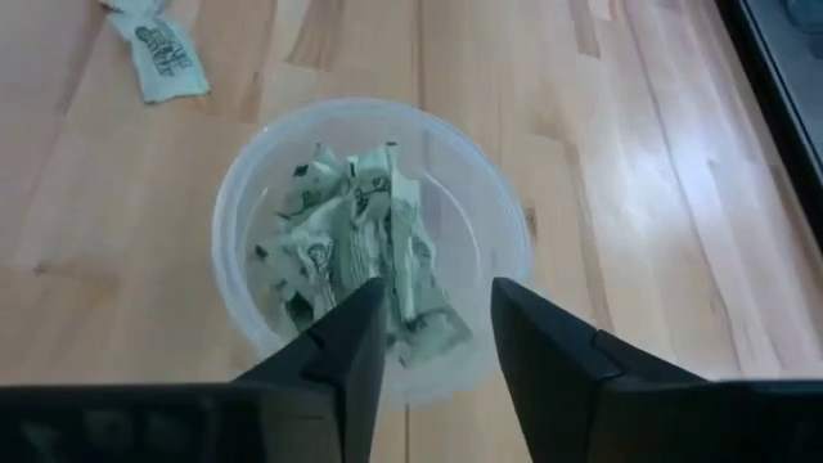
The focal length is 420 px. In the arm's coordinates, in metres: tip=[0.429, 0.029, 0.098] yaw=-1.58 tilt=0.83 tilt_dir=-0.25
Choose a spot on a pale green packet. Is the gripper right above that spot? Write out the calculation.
Pale green packet: at (163, 57)
Spot straight below the gripper: (409, 333)
Gap right in the image ≈ -0.125 m
Gap up in the image ≈ 0.152 m
Image right, in the arm's axes = (cos(yaw), sin(yaw)) = (cos(-1.58), sin(-1.58)) = (-0.009, -1.000)
Image up, in the arm's axes = (-sin(yaw), cos(yaw)) = (1.000, -0.009)
Move = gap right × image right + gap up × image up = -0.125 × (-0.009, -1.000) + 0.152 × (1.000, -0.009) = (0.153, 0.124) m
Target = tip + move = (0.429, 0.029) + (0.153, 0.124) = (0.582, 0.153) m
Length of the move = √(0.153² + 0.124²) = 0.197 m
Lined up (within 0.02 m)? 0.197 ≥ 0.02, so no
